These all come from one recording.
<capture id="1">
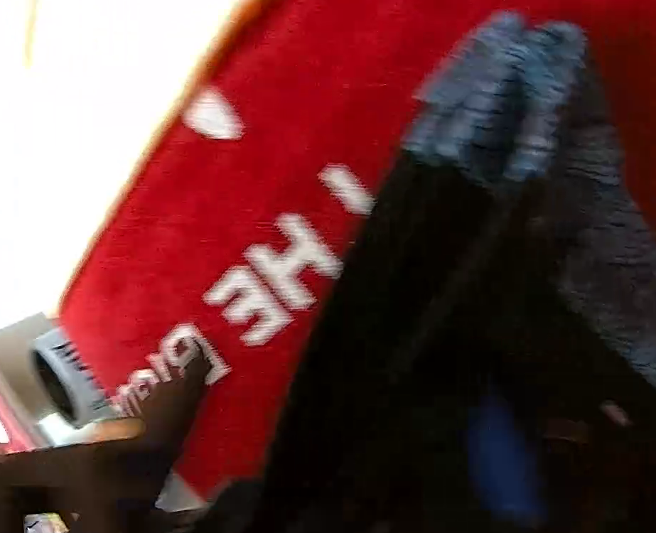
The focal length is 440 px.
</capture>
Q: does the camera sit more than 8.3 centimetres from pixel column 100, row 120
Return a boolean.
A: true
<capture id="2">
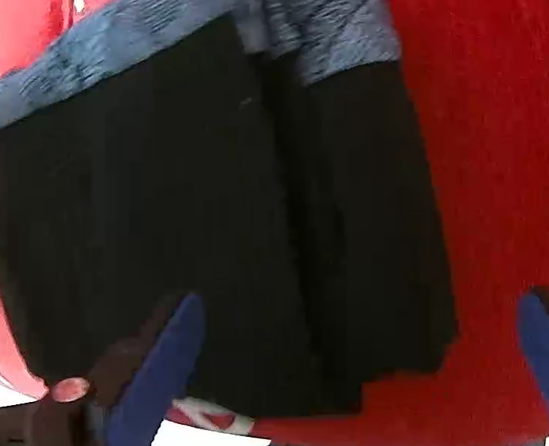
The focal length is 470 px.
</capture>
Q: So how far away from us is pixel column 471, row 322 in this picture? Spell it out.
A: nineteen centimetres
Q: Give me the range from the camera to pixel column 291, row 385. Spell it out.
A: sixteen centimetres
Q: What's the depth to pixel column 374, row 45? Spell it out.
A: fifteen centimetres
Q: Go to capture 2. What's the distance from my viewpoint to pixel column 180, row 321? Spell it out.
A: eleven centimetres
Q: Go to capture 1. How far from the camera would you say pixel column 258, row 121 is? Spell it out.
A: seventeen centimetres
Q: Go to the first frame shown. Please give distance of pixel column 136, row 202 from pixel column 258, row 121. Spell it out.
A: eight centimetres
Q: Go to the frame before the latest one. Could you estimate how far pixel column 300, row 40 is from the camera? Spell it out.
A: sixteen centimetres
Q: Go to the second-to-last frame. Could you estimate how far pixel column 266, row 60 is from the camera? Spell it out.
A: sixteen centimetres
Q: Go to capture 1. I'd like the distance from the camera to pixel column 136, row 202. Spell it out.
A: twenty-one centimetres
